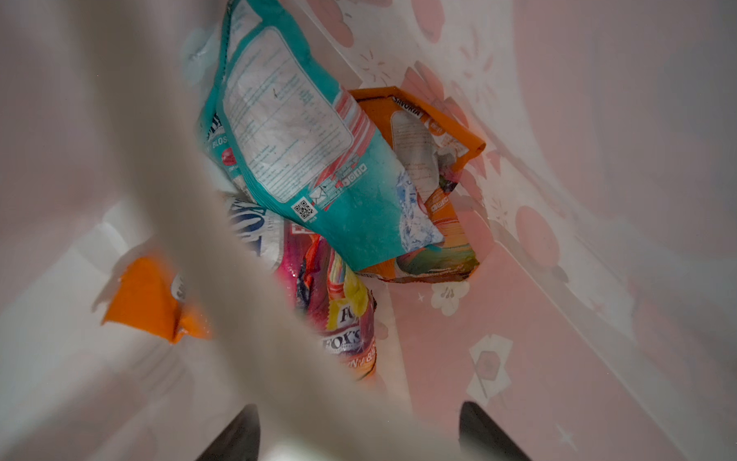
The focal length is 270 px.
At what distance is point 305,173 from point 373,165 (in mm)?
38

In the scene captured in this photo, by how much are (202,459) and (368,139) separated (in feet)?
0.457

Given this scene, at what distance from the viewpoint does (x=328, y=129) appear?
0.148 m

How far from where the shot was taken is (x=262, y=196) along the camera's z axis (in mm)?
153

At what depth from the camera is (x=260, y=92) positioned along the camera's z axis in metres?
0.145

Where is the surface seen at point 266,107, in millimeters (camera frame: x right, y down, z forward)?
(-53, -58, 146)

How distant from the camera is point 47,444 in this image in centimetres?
9.6

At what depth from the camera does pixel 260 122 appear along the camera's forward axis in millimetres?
147

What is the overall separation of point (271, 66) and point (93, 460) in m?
0.181

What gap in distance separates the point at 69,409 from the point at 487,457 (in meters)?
0.161

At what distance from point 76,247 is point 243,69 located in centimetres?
11.4

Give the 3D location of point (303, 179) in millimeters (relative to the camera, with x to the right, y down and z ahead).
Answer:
(-36, -25, 152)

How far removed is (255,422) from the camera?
81 millimetres

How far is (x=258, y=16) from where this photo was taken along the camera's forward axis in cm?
14.3

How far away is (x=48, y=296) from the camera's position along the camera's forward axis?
116 mm

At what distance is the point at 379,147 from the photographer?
0.154m

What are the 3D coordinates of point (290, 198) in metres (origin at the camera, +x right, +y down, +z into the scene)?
(-0.044, -0.016, 0.153)
